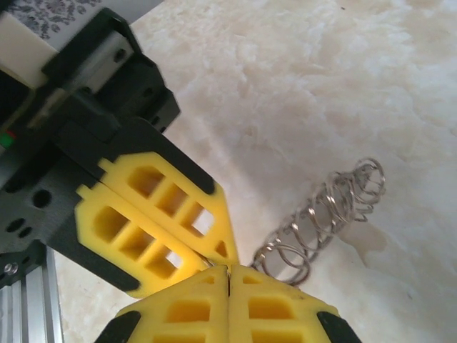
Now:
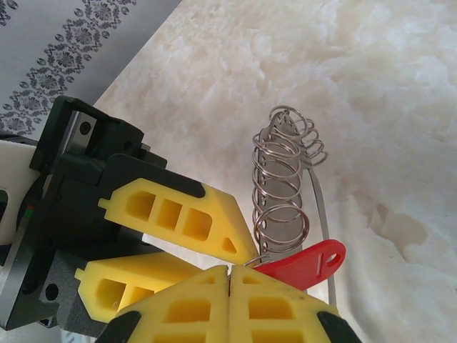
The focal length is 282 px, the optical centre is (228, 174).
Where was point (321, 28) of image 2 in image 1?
[306, 47]
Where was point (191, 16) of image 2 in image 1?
[177, 12]
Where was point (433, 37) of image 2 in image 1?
[402, 72]
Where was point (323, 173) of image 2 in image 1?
[295, 177]
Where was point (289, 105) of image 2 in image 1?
[268, 110]
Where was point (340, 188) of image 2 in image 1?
[310, 193]
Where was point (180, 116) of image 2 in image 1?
hidden
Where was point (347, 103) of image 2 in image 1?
[323, 116]
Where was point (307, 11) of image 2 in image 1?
[294, 30]
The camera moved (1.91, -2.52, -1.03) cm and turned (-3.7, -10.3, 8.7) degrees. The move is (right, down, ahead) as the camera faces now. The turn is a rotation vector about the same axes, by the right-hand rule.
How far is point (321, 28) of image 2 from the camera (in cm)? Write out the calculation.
In image 1: (306, 47)
Lens distortion: small
With the camera's turn undone = (306, 47) rotated by (3.7, 10.3, -8.7) degrees = (343, 0)
Parallax in y = 0 - 28 = -28 px
Pixels from centre = 0 - 174 = -174 px
Depth = (focal length × move down - pixels from centre × move ahead) / parallax = (282 × (-2.52) - (-174) × (-1.03)) / (-28) = (-710.64 - 179.22) / (-28) = -889.86 / (-28) = 31.8 cm
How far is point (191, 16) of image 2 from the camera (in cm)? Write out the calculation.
In image 1: (177, 12)
Lens distortion: small
With the camera's turn undone = (177, 12) rotated by (3.7, 10.3, -8.7) degrees = (202, -3)
Parallax in y = -3 - 16 = -19 px
Pixels from centre = -3 - 174 = -177 px
Depth = (focal length × move down - pixels from centre × move ahead) / parallax = (282 × (-2.52) - (-177) × (-1.03)) / (-19) = (-710.64 - 182.31) / (-19) = -892.95 / (-19) = 47.0 cm
